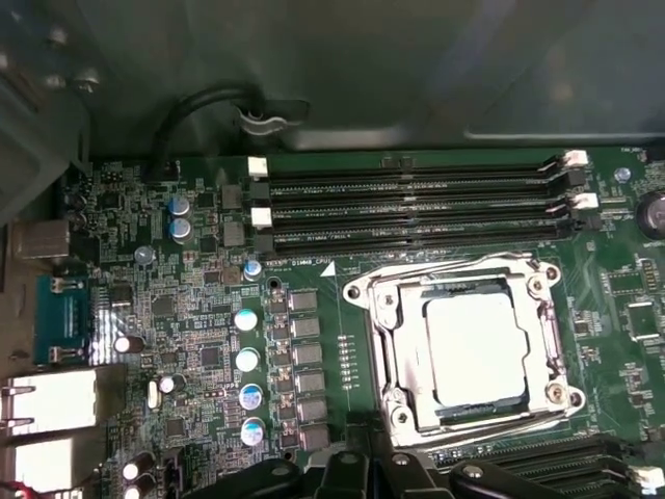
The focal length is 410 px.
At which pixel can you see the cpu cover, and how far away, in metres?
(400, 327), 0.167 metres

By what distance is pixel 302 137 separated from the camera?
17.6cm

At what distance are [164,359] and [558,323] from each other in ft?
0.553

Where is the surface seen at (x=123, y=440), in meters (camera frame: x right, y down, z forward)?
(-0.076, 0.067, 0.148)

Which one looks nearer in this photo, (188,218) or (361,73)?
(361,73)

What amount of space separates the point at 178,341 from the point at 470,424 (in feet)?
0.396

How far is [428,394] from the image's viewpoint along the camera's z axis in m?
0.162

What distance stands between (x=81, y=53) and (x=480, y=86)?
0.128m

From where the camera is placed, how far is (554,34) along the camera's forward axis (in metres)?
0.124

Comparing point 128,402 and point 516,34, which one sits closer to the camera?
point 516,34

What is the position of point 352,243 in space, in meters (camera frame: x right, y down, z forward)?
(0.009, -0.005, 0.174)

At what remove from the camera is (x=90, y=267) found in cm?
15.6

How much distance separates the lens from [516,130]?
0.187 metres

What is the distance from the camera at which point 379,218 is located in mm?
178

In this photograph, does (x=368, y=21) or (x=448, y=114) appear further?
(x=448, y=114)

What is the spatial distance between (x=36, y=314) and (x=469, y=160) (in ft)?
0.608

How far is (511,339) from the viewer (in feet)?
0.565

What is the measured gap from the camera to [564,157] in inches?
7.31
